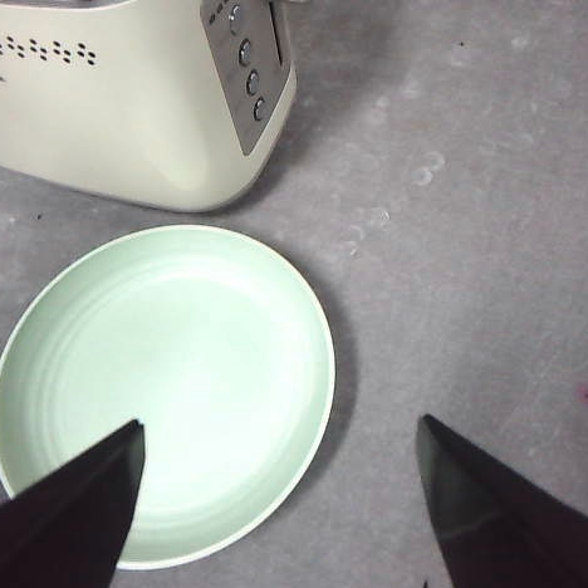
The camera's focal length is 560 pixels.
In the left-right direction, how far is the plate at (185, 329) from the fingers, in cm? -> left: 6.1 cm
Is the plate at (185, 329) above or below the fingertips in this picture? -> above
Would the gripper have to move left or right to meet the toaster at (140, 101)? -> left
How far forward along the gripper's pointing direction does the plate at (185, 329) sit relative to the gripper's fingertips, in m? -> 0.223 m
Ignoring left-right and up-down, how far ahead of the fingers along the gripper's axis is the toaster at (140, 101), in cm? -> 20.1 cm
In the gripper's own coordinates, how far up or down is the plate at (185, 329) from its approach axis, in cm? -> down: 7.5 cm
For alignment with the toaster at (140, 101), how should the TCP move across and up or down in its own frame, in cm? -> left: 7.2 cm and up: 6.2 cm
